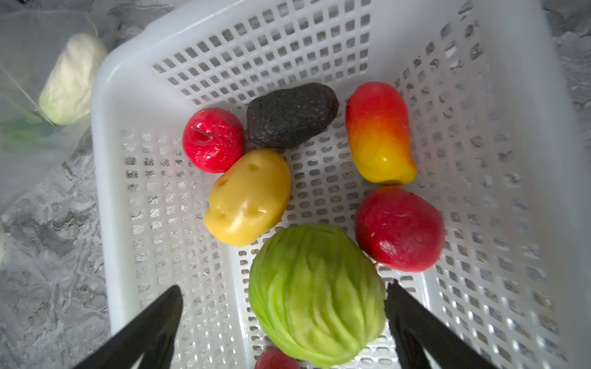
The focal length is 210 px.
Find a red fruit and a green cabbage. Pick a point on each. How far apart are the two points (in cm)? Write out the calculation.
Red fruit: at (399, 223), depth ≈ 13.4 cm
Green cabbage: at (317, 291), depth ≈ 11.6 cm
Difference in the image plane ≈ 6.5 cm
Depth difference = 13.4 - 11.6 = 1.8 cm
Distance = sqrt(difference in the image plane^2 + depth difference^2) = sqrt(6.5^2 + 1.8^2) = 6.7 cm
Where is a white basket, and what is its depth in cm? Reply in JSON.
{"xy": [466, 59], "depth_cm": 11.0}
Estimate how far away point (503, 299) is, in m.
0.114
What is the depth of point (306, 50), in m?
0.162
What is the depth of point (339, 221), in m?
0.204
